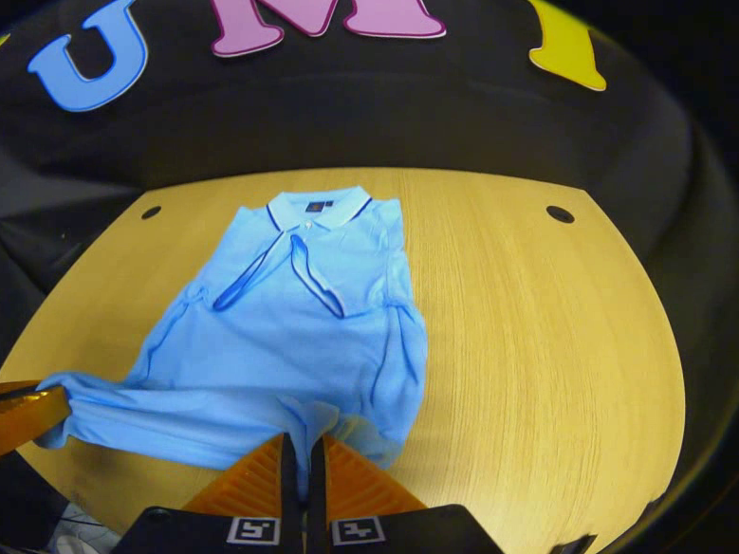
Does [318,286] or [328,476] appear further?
[318,286]

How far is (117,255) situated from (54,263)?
0.403 m

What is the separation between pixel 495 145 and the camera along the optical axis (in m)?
0.498

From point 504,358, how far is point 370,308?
146mm

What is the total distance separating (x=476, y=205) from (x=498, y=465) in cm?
40.8

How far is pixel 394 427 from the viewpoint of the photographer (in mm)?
213

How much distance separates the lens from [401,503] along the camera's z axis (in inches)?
2.95

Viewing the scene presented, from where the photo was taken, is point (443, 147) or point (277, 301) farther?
point (443, 147)

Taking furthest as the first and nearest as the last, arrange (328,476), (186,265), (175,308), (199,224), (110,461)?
1. (199,224)
2. (186,265)
3. (175,308)
4. (110,461)
5. (328,476)

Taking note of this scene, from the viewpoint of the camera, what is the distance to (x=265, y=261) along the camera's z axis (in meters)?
0.353

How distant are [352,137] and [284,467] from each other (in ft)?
1.860

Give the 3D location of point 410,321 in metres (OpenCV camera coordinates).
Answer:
(0.040, 0.046, 0.285)

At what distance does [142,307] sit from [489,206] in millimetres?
548

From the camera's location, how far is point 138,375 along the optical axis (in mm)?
237

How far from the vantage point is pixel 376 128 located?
494 millimetres

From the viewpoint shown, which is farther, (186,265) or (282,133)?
(282,133)

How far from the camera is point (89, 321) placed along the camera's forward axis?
307 mm

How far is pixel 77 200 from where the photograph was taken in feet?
1.694

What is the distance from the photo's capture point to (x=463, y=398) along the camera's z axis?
23.7 cm

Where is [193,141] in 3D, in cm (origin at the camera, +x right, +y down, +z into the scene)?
(-33.5, -33.0, 49.1)

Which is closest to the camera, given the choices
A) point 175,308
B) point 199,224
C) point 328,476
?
point 328,476

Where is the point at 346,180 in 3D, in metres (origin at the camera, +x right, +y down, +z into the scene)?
(-0.035, -0.202, 0.537)

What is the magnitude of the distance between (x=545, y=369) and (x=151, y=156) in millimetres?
816
